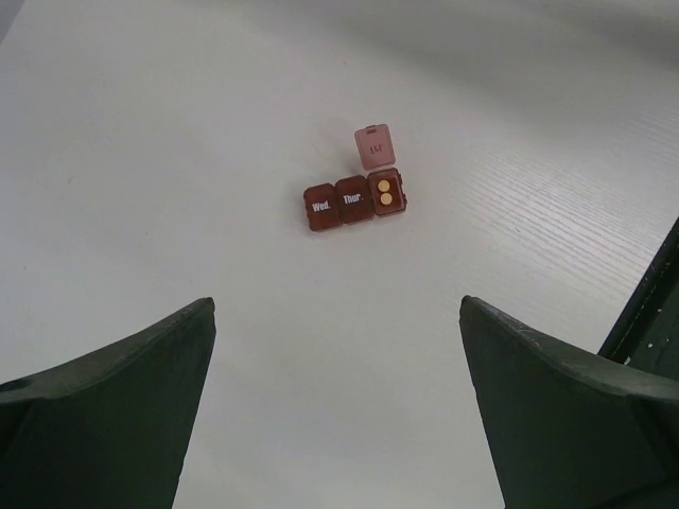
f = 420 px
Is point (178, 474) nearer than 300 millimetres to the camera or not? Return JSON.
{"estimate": true}
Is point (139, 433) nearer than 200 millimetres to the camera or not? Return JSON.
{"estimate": true}
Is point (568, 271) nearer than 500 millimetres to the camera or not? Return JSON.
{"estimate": true}
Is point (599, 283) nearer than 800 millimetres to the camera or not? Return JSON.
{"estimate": true}
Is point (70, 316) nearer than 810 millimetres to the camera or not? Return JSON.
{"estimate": true}
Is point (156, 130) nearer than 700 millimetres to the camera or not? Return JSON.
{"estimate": true}
